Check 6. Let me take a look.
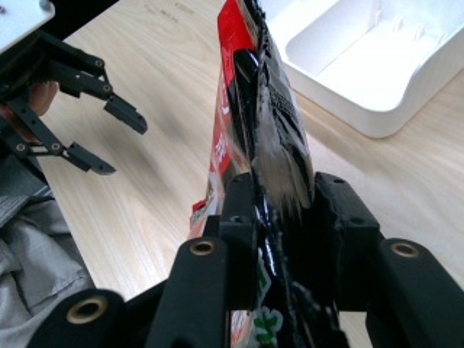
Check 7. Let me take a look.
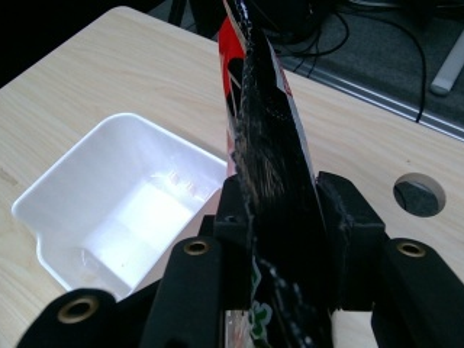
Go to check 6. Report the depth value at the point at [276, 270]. Looks like 7.4 centimetres.
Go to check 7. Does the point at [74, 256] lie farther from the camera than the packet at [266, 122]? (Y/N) Y
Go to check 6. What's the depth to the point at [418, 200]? The camera is 23.8 centimetres from the point at [418, 200].
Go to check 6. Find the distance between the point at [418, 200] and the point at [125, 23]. I get 49.1 centimetres.
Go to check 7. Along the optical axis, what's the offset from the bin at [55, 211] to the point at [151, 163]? Just about 5.7 centimetres.
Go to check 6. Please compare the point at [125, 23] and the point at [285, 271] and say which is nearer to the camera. Closer: the point at [285, 271]
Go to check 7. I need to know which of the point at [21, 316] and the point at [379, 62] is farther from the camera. Looks like the point at [379, 62].
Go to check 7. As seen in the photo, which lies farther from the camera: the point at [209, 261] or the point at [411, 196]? The point at [411, 196] is further.
